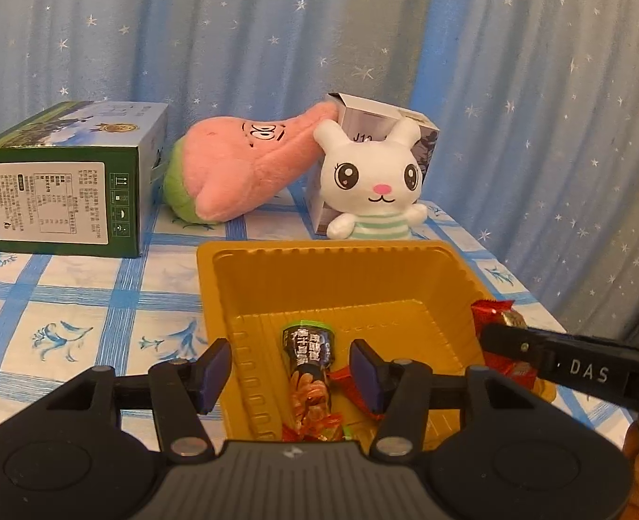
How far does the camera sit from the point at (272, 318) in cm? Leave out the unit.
32.1
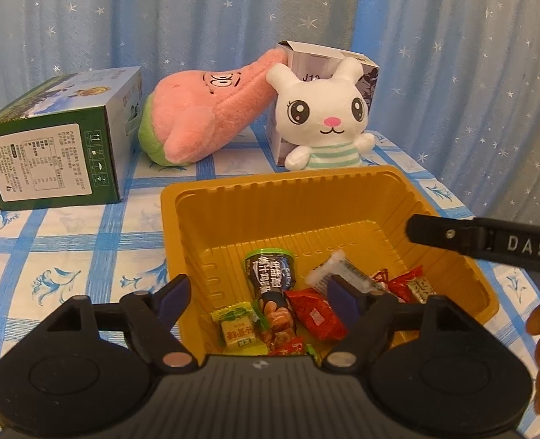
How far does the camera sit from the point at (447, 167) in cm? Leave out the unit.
66.7
